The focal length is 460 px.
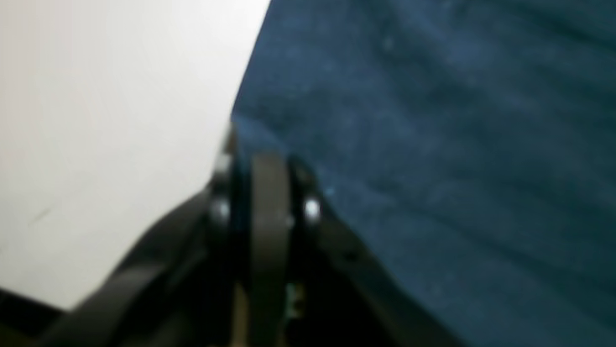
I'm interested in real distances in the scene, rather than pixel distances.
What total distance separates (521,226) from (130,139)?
5.37 inches

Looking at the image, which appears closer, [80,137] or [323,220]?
[323,220]

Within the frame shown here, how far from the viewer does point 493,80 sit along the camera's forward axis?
17.4 centimetres

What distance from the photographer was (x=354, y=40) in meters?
0.168

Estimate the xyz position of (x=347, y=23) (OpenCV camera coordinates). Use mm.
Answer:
(13, -52, 169)

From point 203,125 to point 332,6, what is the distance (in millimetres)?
62

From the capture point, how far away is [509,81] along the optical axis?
6.86 inches

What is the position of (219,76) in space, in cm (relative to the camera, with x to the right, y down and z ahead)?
(-3.1, -3.4, 16.0)

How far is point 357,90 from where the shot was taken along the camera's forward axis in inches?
6.49

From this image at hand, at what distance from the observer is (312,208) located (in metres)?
0.101

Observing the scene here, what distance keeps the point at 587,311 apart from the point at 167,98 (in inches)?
6.29

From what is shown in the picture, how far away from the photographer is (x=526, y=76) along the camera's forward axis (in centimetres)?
17.6

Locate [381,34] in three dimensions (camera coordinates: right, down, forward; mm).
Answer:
(25, -48, 170)

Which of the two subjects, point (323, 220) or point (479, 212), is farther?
point (479, 212)

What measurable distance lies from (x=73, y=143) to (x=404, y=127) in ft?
0.372

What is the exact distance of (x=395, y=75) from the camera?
0.168 metres

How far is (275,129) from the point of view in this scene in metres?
0.159

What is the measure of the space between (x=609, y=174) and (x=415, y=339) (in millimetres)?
140

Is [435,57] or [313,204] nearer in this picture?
[313,204]

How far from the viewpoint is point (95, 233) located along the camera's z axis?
14.2cm

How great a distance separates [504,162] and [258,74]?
9.1 centimetres
